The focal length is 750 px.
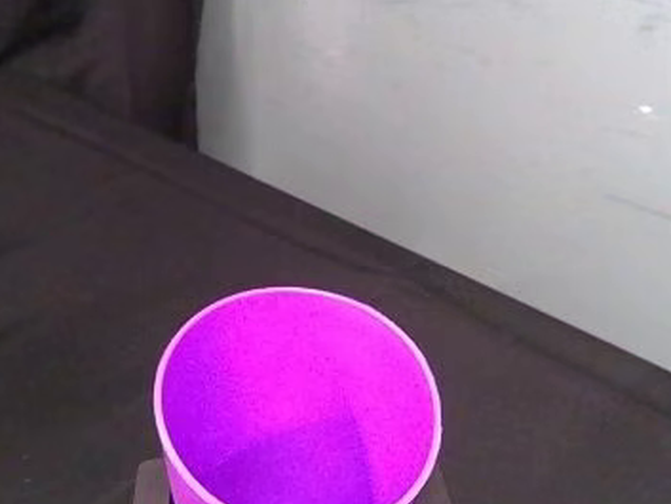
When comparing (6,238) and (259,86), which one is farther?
(259,86)

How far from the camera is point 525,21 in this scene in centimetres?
71.3

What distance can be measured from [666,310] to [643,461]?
0.374m

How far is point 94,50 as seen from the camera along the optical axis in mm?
896

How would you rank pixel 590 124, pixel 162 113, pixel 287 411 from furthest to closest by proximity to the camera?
pixel 162 113
pixel 590 124
pixel 287 411

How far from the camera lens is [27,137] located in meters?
0.688

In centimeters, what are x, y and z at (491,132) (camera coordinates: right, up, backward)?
(15.6, 12.2, -78.7)

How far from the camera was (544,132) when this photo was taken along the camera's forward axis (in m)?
0.746

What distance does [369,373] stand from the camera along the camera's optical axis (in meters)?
0.172

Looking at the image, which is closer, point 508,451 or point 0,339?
point 508,451

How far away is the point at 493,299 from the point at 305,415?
0.345m

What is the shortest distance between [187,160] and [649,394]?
410 mm

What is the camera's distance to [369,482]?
18.3 centimetres

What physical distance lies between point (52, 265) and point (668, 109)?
0.517m

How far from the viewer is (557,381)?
44.9 cm

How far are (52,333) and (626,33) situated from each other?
52.3 centimetres

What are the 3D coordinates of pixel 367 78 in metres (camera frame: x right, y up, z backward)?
(0.035, 0.198, -0.866)

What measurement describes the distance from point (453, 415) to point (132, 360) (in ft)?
0.623

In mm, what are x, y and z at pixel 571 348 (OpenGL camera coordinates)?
(141, -59, -473)

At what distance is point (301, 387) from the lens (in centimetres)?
17.9

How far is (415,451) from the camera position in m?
0.163

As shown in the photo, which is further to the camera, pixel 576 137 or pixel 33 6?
pixel 33 6

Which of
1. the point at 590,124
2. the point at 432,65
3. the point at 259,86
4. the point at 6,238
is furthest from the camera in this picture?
the point at 259,86
